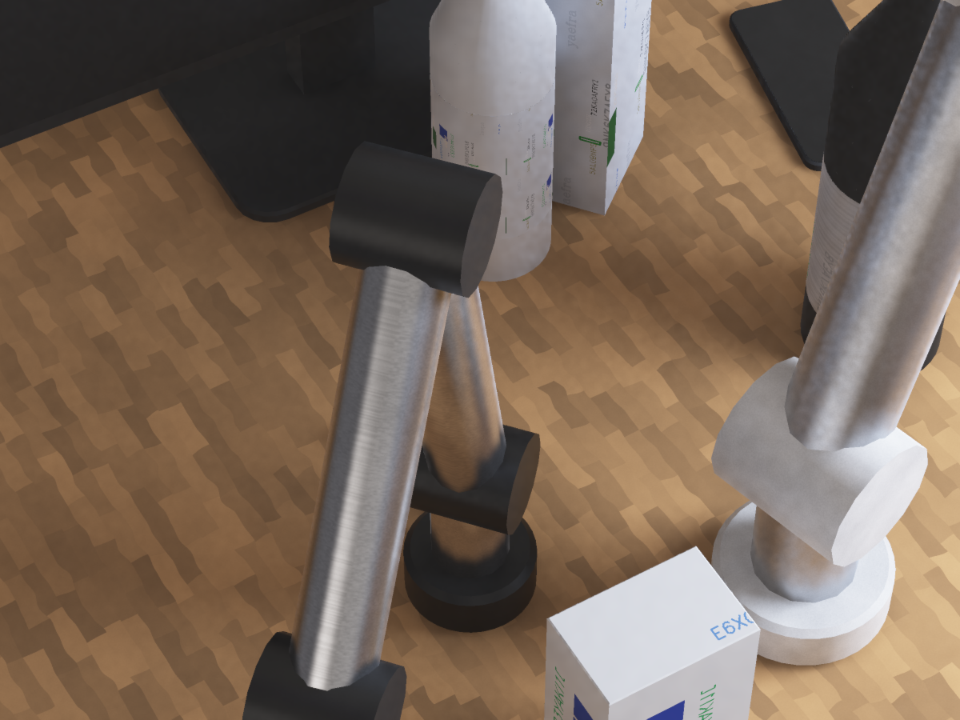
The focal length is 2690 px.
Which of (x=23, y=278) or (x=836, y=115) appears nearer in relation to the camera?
(x=836, y=115)

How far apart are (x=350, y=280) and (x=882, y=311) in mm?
452

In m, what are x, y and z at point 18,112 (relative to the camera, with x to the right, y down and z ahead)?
(-0.288, -0.155, 1.683)

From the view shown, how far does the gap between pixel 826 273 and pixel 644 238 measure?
0.166m

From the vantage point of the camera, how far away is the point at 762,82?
1.831 meters

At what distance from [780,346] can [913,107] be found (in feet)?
1.245

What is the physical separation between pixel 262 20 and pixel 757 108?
34.3 centimetres

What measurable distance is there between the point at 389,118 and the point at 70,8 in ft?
0.831

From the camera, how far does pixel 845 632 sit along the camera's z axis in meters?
1.515

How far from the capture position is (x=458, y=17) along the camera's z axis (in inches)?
61.96

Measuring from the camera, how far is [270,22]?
1.740 metres

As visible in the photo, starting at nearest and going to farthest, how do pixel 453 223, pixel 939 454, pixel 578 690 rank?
pixel 453 223 → pixel 578 690 → pixel 939 454

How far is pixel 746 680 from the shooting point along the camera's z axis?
55.09 inches

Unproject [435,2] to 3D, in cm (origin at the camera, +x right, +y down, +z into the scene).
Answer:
(-3.1, -25.0, 187.6)

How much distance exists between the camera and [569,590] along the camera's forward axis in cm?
157.2

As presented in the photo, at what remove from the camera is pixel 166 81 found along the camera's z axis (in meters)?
1.730

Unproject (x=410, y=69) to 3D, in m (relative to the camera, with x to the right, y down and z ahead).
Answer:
(-0.047, -0.198, 1.834)

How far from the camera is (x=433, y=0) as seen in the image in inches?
73.90

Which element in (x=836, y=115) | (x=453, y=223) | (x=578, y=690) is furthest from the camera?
(x=836, y=115)

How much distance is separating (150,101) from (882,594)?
24.62 inches

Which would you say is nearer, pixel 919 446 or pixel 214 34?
pixel 919 446

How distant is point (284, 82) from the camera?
5.990ft
